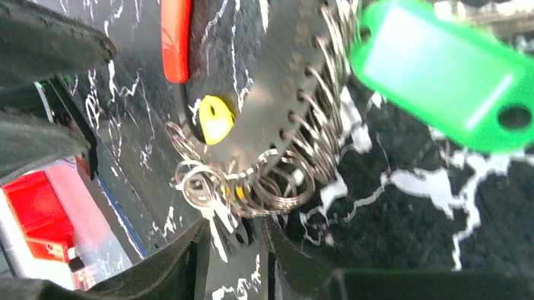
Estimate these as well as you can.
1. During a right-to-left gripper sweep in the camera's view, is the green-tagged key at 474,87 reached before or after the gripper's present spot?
before
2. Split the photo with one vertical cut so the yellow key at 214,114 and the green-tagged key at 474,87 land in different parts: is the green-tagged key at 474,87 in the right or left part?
right
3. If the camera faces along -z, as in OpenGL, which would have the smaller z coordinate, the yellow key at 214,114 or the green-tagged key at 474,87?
the yellow key
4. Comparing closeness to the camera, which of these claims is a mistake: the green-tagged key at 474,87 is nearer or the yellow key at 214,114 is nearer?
the yellow key is nearer
